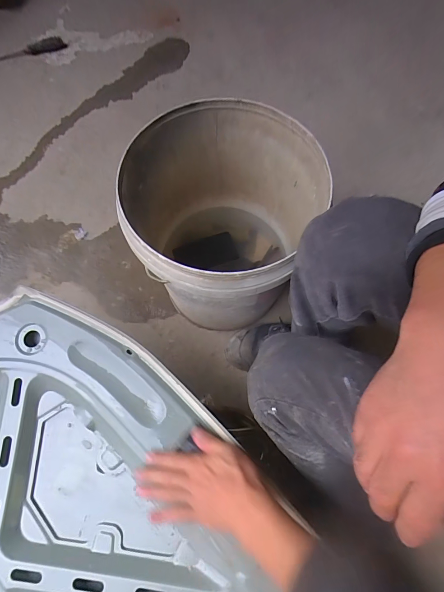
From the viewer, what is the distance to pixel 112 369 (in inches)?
18.32

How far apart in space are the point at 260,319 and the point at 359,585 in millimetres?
515

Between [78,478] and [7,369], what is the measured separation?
0.192 metres

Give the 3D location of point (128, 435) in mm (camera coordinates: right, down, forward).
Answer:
(-132, 198, 457)

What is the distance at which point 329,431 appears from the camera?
1.285 feet

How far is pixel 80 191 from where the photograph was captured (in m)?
0.918

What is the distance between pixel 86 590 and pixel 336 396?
0.395 meters

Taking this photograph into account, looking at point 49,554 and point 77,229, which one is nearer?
point 49,554

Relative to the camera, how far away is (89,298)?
2.542ft

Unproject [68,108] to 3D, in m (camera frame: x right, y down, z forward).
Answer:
(-0.507, -0.620, 1.067)

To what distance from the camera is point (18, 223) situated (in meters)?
0.853

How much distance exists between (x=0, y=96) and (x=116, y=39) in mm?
432

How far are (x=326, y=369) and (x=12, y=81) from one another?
1235 mm

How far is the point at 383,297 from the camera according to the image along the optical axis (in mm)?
322

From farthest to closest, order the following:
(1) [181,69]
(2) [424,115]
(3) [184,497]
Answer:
(1) [181,69] > (2) [424,115] > (3) [184,497]

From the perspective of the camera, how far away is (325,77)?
3.700 feet

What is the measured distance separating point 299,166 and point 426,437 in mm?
456

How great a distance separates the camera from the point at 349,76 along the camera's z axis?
110.9 centimetres

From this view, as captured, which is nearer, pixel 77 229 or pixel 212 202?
pixel 212 202

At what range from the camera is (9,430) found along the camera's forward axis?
1.522 ft

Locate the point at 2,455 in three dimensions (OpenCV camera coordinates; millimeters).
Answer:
(-309, 224, 454)

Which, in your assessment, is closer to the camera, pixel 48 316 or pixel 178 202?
pixel 48 316

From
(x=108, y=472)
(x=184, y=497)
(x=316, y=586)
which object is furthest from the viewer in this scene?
(x=108, y=472)
